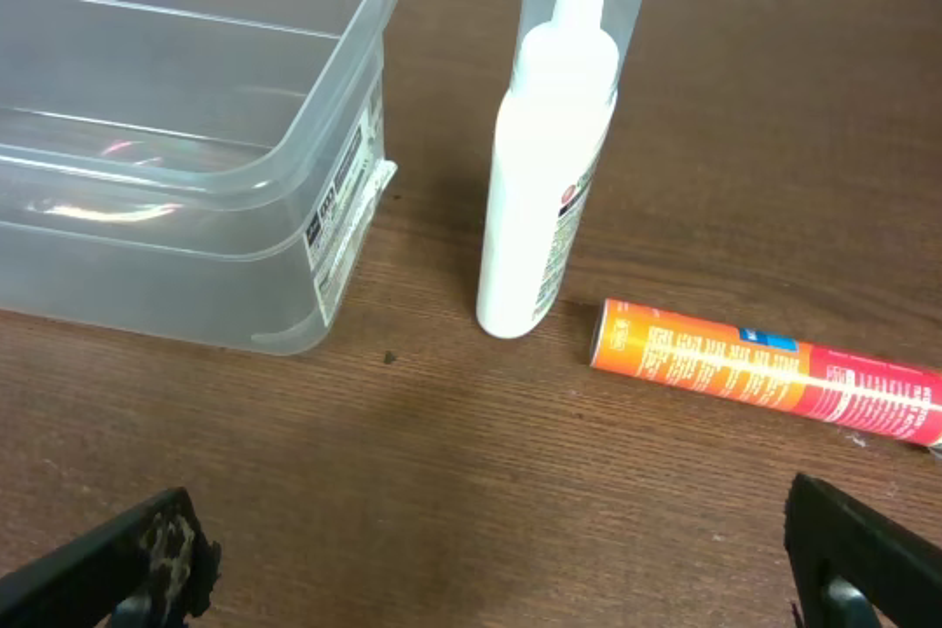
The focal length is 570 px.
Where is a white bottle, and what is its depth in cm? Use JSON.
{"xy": [546, 175], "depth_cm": 15.9}
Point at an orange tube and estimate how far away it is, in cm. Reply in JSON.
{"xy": [789, 379], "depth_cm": 19.8}
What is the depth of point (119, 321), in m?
0.221
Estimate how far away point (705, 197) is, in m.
0.286
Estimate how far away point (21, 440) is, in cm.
20.1
